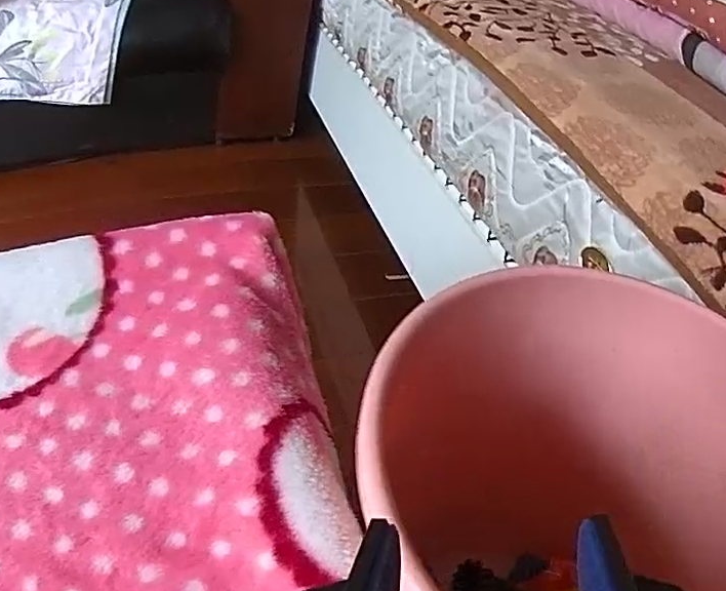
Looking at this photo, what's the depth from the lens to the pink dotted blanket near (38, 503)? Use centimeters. 20.0 centimeters
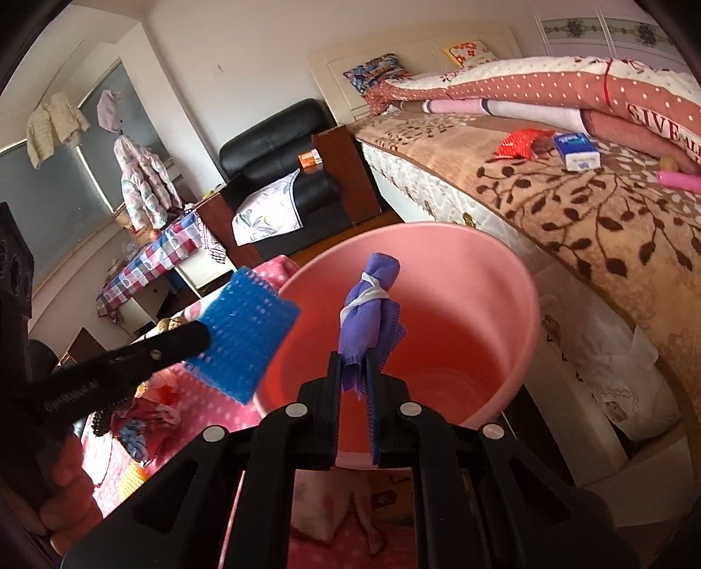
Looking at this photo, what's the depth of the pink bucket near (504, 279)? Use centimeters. 19.0 centimeters
